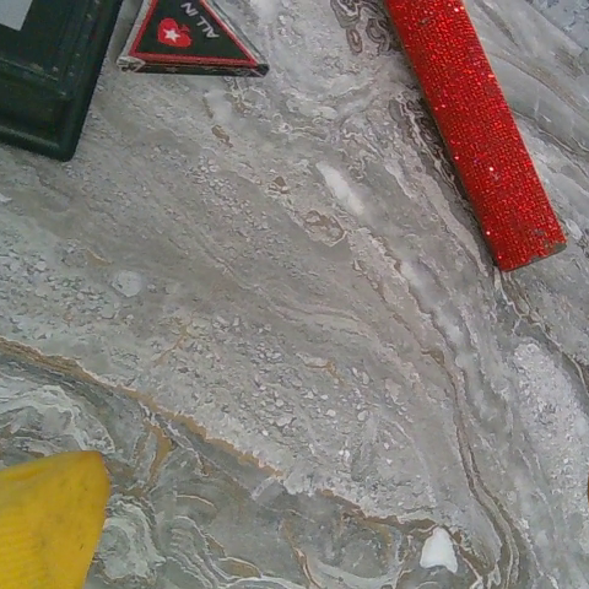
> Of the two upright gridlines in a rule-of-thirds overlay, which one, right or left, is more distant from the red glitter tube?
Left.
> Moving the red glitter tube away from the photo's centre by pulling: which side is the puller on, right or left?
Right.
